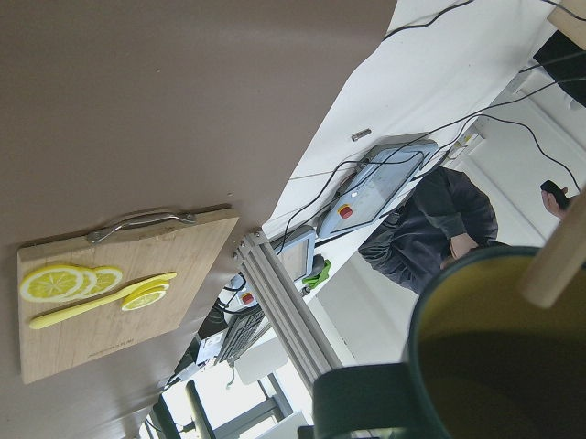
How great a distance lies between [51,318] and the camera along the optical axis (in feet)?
1.564

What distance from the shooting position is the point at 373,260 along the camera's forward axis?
1.615m

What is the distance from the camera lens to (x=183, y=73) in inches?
12.96

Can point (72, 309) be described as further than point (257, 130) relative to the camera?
Yes

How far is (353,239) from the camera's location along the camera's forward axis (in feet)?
4.321

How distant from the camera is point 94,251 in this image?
42.7cm

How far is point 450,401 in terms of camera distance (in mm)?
170

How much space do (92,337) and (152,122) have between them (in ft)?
1.244

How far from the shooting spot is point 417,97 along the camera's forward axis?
793 millimetres

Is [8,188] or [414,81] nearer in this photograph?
[8,188]

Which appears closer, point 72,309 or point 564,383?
point 564,383

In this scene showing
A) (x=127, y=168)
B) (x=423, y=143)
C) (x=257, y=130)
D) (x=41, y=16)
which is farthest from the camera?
(x=423, y=143)

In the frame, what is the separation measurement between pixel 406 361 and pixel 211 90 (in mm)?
303

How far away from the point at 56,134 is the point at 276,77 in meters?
0.189

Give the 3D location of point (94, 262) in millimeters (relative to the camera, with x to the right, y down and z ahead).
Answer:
(-207, 42, 444)

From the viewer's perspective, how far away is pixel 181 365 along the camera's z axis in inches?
49.36

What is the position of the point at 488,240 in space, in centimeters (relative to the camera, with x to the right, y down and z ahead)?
(65.7, 6.1, 143.5)

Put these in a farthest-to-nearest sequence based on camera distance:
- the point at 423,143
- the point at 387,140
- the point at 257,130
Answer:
the point at 423,143, the point at 387,140, the point at 257,130

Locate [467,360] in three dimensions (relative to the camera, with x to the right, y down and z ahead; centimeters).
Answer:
(6.9, 5.5, 16.8)

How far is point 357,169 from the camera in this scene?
2.883 feet

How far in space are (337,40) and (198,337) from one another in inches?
35.18

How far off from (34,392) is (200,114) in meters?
0.594

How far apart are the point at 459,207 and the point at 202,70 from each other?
1224 millimetres
